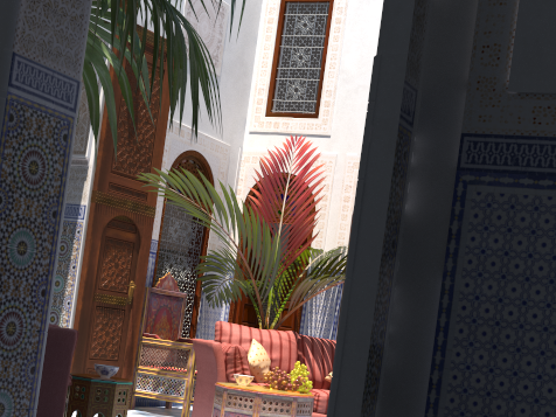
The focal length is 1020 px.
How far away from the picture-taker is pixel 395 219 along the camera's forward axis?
2.58m

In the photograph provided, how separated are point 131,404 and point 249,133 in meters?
2.46

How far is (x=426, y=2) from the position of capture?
267 cm

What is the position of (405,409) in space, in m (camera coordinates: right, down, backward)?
(0.32, 0.51, -2.53)

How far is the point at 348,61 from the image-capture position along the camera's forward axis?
26.5 feet

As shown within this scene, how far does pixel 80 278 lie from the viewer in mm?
6732

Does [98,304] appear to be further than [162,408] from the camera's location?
No

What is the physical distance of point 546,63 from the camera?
8.20 ft

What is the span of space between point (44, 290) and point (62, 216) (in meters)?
0.22

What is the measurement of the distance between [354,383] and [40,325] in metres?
1.17

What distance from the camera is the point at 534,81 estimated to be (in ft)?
8.22

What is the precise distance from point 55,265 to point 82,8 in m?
0.76

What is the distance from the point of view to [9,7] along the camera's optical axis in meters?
2.97

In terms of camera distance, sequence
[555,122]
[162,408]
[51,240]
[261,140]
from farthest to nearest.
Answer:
[261,140], [162,408], [51,240], [555,122]

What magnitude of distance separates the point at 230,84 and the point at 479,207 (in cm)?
582

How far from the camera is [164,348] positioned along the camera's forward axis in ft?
23.2

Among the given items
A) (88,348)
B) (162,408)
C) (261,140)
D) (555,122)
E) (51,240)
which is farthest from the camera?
(261,140)

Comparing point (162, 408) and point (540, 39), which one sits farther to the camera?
point (162, 408)

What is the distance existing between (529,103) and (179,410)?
17.8 ft

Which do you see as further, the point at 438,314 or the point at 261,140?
the point at 261,140

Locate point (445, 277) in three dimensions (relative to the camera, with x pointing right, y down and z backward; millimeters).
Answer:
(418, 171, -2530)

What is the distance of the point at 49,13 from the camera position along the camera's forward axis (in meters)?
3.07

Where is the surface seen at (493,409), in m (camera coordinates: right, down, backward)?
(0.52, 0.48, -2.41)
